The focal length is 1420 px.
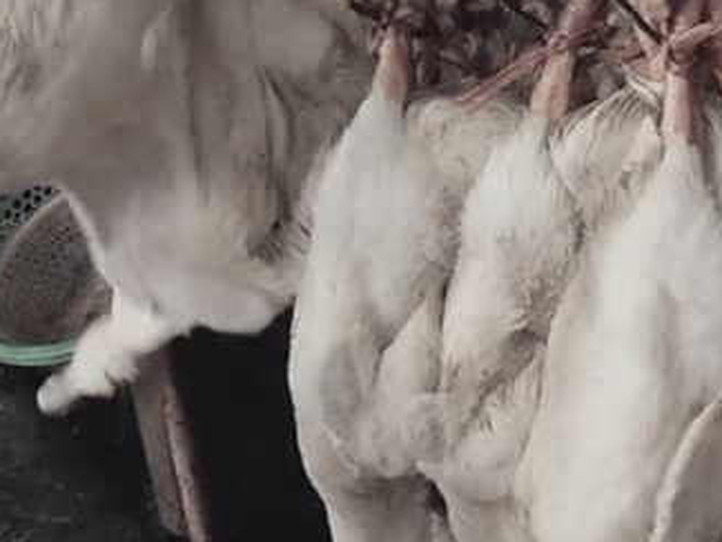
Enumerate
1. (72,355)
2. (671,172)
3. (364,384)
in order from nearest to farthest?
(671,172) → (364,384) → (72,355)

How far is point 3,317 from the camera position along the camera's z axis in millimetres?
1923

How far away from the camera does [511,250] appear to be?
922mm

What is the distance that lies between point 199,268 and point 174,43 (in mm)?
206

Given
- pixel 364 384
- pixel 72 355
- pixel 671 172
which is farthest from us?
pixel 72 355

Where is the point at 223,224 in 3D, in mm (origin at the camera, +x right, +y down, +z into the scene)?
(-112, -38, 1178)

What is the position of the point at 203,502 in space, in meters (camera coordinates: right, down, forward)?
(-0.18, 0.27, 1.66)

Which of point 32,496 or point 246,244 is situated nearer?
point 246,244

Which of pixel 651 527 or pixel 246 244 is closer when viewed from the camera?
pixel 651 527

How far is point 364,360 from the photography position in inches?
41.0

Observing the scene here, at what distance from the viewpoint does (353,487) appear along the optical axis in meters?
1.20

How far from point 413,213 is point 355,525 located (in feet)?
1.27

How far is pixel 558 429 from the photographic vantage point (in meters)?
0.93

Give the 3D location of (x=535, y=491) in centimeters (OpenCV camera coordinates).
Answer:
(12, 15, 98)

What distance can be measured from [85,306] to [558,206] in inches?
49.2

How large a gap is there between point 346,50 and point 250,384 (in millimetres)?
833

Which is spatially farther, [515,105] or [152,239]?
[152,239]

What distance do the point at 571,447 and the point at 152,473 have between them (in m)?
0.89

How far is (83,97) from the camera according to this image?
1.09 m

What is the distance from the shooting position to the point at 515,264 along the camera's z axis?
0.93 metres

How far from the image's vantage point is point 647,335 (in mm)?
850

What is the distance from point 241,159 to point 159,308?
0.23 metres

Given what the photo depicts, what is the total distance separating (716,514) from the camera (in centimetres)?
88
